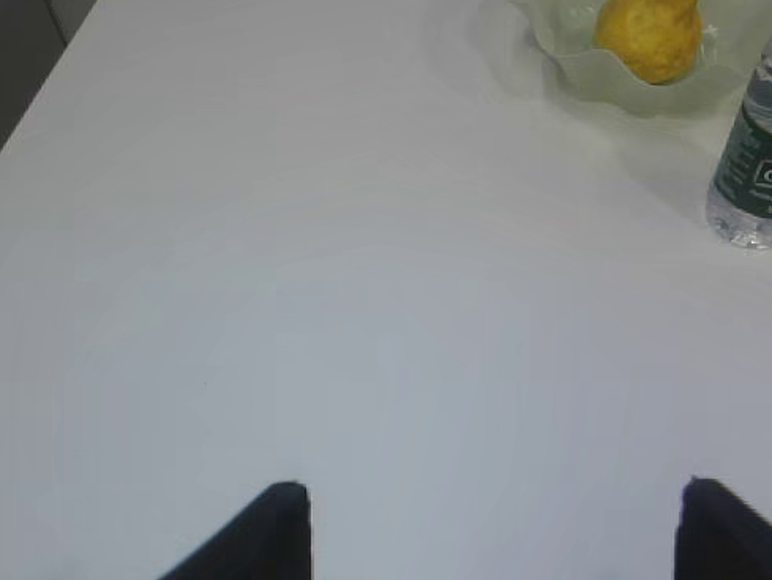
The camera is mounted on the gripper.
Are the gripper fingertips closer than 60 cm to the pear @ x=655, y=26? Yes
